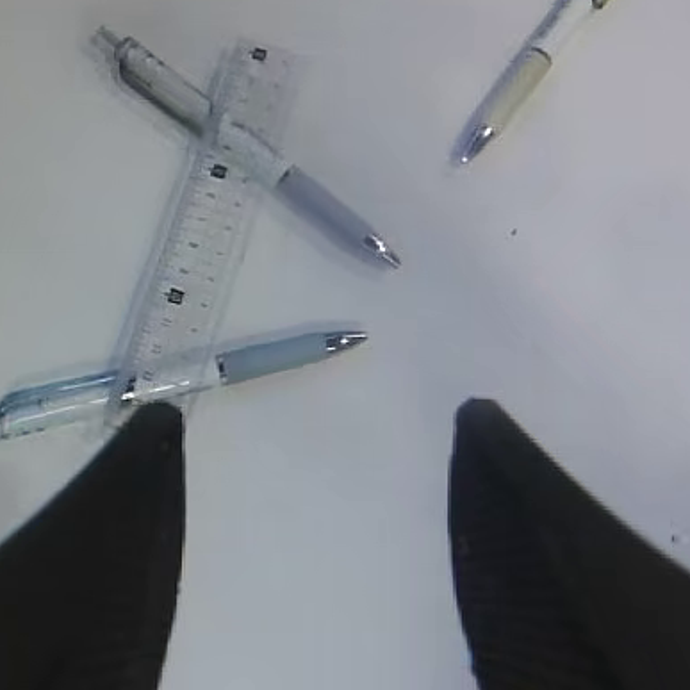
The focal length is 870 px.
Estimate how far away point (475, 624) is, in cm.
10.8
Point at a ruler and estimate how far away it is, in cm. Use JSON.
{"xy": [179, 314], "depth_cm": 32.7}
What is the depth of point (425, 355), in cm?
33.1
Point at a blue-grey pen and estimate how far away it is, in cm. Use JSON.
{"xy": [143, 70], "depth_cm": 34.2}
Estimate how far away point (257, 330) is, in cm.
33.0
